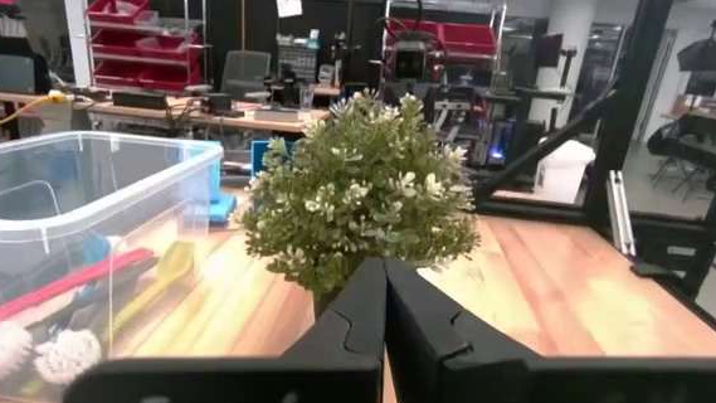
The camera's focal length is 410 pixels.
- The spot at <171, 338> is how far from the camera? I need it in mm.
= 360
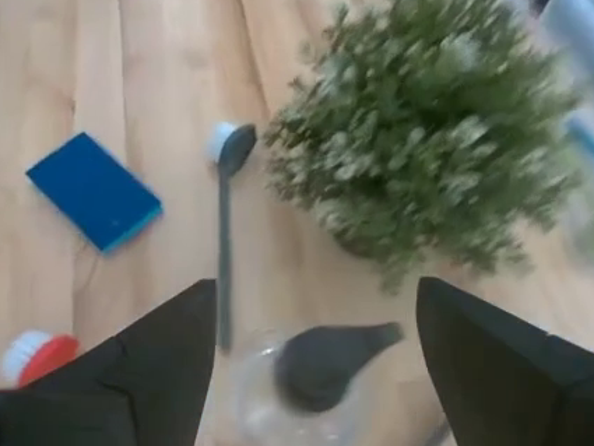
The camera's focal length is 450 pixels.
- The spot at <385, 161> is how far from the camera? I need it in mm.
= 225
